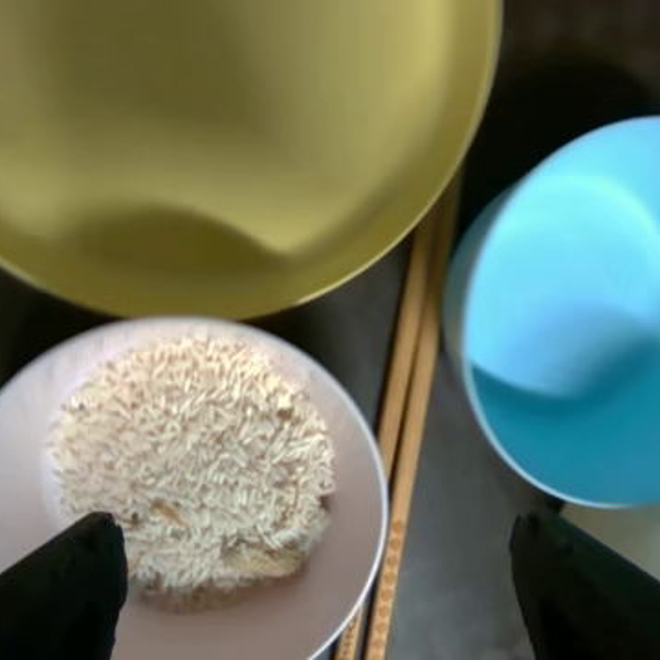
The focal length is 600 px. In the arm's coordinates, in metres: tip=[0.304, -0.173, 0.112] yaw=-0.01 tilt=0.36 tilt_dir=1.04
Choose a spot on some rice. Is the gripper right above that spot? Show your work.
Rice: at (189, 442)
Going straight down, the gripper lands at: (253, 389)
Offset right in the picture ≈ -0.021 m
Offset up in the picture ≈ -0.018 m
Picture right, in the arm's axes = (cos(yaw), sin(yaw)) = (cos(-0.01), sin(-0.01)) = (1.000, -0.010)
Picture up, in the arm's axes = (-sin(yaw), cos(yaw)) = (0.010, 1.000)
Move = offset right × picture right + offset up × picture up = -0.021 × (1.000, -0.010) + (-0.018) × (0.010, 1.000) = (-0.021, -0.018) m
Goal = tip + move = (0.304, -0.173) + (-0.021, -0.018) = (0.283, -0.191) m
Distance to move = √((-0.021)² + (-0.018)²) = 0.028 m
Lined up (within 0.02 m)? 0.028 ≥ 0.02, so no
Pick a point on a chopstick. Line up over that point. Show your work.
Chopstick: at (409, 321)
Going straight down, the gripper lands at: (253, 389)
Offset right in the picture ≈ 0.057 m
Offset up in the picture ≈ 0.021 m
Picture right, in the arm's axes = (cos(yaw), sin(yaw)) = (cos(-0.01), sin(-0.01)) = (1.000, -0.010)
Picture up, in the arm's axes = (-sin(yaw), cos(yaw)) = (0.010, 1.000)
Move = offset right × picture right + offset up × picture up = 0.057 × (1.000, -0.010) + 0.021 × (0.010, 1.000) = (0.057, 0.020) m
Goal = tip + move = (0.304, -0.173) + (0.057, 0.020) = (0.361, -0.153) m
Distance to move = √(0.057² + 0.020²) = 0.060 m
Lined up already (within 0.02 m)? 0.060 ≥ 0.02, so no
